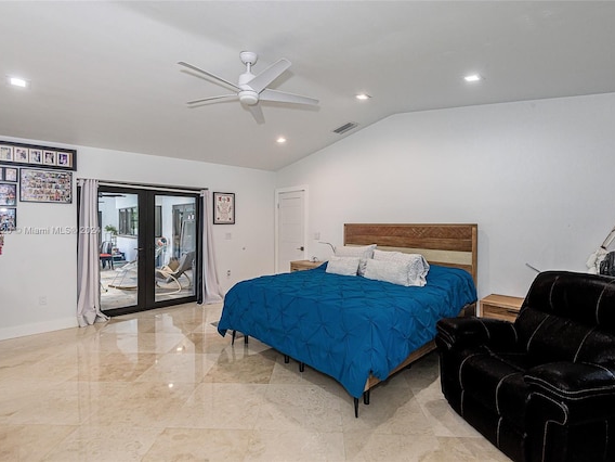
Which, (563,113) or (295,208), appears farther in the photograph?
(295,208)

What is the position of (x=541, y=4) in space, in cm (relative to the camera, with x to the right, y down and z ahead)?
(143, -138, 204)

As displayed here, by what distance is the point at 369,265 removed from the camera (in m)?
3.97

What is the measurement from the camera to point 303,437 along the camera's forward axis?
2.20 meters

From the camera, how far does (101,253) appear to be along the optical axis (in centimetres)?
491

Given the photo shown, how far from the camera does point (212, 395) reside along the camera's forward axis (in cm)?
272

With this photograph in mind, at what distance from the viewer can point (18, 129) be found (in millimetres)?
3865

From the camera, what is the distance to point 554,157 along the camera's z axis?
3.50 metres

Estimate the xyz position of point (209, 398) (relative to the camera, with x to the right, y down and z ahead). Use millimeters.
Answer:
(-780, 1334, 2670)

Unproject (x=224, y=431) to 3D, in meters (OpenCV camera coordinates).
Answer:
(-0.56, 1.35, 2.26)

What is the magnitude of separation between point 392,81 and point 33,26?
2.92 meters

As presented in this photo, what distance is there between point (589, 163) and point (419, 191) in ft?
5.80

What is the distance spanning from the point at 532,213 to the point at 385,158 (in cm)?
198

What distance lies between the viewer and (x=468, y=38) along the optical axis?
245 centimetres

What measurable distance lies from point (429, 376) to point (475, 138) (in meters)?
2.78

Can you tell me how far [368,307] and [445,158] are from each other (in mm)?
2603

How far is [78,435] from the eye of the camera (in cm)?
222

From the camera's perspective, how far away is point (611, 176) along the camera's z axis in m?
3.21

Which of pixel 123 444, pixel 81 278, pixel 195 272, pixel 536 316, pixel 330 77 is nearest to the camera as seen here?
pixel 123 444

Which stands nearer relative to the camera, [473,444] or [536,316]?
[473,444]

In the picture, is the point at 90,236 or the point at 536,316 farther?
the point at 90,236

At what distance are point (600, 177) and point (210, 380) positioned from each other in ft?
13.7

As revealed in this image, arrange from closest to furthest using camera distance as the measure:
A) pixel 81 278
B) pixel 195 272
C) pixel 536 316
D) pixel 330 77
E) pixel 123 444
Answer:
pixel 123 444 → pixel 536 316 → pixel 330 77 → pixel 81 278 → pixel 195 272
